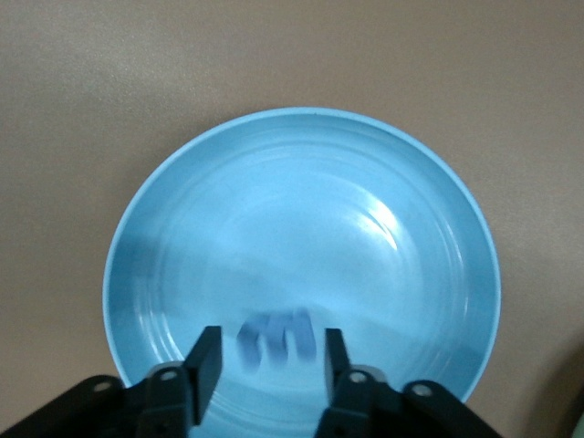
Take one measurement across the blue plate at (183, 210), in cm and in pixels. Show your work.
Real span ≈ 18.7 cm
Edge pixels: (104, 318), (486, 226)
Span in the image = √((486 − 104)² + (318 − 226)²) = 393 px
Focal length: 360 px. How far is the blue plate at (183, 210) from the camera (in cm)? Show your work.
Depth = focal length × real span / span in the image = 360 × 18.7 / 393 = 17.1 cm
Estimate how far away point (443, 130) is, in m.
0.18
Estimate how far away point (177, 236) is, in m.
0.18
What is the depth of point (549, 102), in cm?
18.3
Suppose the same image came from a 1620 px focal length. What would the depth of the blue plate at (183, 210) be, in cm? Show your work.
Depth = focal length × real span / span in the image = 1620 × 18.7 / 393 = 77.1 cm
